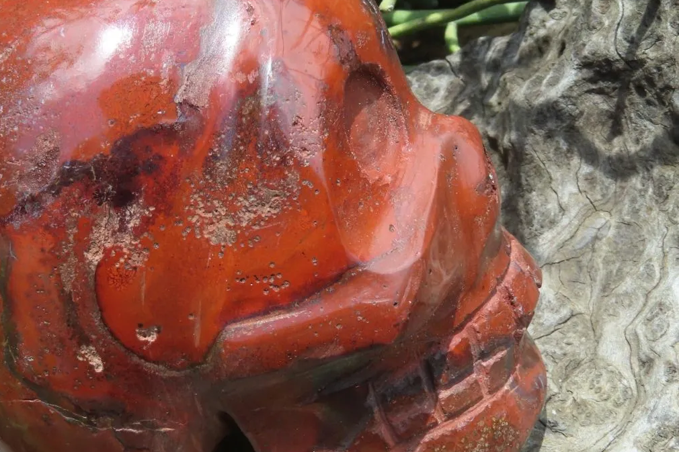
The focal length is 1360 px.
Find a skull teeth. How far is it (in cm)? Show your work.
Location: (462, 362)
Edges: (386, 442), (533, 279)
Size in the image = sqrt((533 - 386)**2 + (442 - 279)**2) = 219 px
True size ~ 4.8 cm
Distance from the camera = focal length * true size / size in the image = 1360 * 4.8 / 219 = 29.8 cm
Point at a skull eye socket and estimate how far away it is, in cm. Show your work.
Location: (371, 114)
Edges: (367, 66), (375, 161)
Size in the image = sqrt((375 - 367)**2 + (161 - 66)**2) = 95 px
True size ~ 2.0 cm
Distance from the camera = focal length * true size / size in the image = 1360 * 2.0 / 95 = 28.6 cm
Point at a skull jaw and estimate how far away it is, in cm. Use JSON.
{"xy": [414, 412], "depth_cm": 29.4}
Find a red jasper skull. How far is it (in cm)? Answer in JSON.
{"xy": [203, 235], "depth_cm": 26.8}
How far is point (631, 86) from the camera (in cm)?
36.2
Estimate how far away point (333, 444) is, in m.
0.295
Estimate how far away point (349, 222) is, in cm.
27.5
